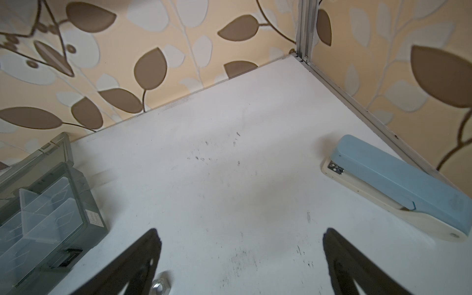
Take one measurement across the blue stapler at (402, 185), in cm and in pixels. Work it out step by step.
Physical size ≈ 6.2 cm
Endpoints: (389, 211), (413, 166)
Apparent size = √((413 - 389)² + (211 - 166)²) = 51 px
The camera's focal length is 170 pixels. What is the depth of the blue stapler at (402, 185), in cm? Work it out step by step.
Distance = focal length · physical size / apparent size = 170 · 6.2 / 51 = 20.7 cm
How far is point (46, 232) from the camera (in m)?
0.275
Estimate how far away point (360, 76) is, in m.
0.376
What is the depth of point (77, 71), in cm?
40.0
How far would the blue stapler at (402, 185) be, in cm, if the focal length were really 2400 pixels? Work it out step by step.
Distance = focal length · physical size / apparent size = 2400 · 6.2 / 51 = 291.8 cm
